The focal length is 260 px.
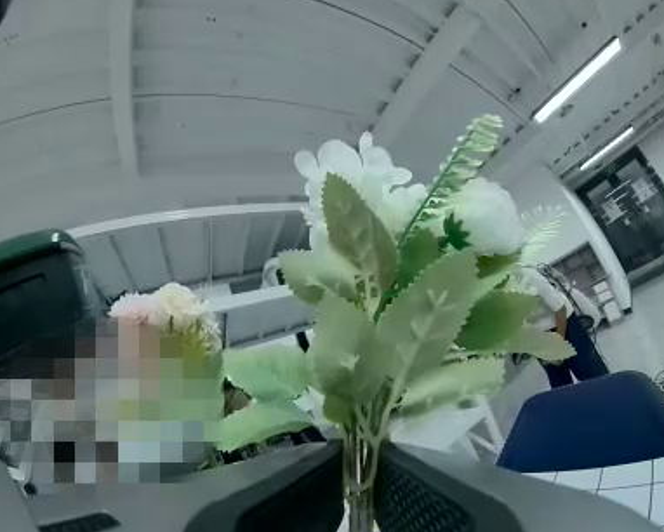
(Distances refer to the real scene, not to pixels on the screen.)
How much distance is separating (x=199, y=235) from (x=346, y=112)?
5.366ft

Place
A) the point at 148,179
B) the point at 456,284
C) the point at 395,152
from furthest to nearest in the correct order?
the point at 395,152 > the point at 148,179 > the point at 456,284

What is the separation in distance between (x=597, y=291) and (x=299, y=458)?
4.75 meters

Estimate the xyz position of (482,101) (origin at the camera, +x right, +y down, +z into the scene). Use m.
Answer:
(1.476, -1.750, 2.287)

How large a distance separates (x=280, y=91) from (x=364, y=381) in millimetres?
2143

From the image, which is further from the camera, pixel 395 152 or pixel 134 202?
pixel 395 152

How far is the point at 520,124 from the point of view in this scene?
2.73 meters

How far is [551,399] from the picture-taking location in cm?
40.2

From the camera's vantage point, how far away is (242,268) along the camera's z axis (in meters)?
1.59

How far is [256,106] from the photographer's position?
1788mm

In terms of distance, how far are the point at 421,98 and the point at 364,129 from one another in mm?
601

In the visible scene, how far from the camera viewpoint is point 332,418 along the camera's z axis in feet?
0.29

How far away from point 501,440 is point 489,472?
60.35 inches

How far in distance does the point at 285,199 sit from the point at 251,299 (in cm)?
175.1

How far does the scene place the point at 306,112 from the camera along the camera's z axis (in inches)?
77.94

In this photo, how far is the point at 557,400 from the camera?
1.265ft

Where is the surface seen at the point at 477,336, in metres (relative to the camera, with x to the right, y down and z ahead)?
(0.060, 0.028, 0.096)

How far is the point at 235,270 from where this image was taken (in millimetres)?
1568

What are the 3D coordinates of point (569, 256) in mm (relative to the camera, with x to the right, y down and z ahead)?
(3573, -288, 3104)

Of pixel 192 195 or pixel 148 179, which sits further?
pixel 192 195

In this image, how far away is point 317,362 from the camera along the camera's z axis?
0.09 meters

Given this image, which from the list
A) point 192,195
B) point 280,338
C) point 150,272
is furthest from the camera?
point 192,195

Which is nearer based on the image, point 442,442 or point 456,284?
point 456,284
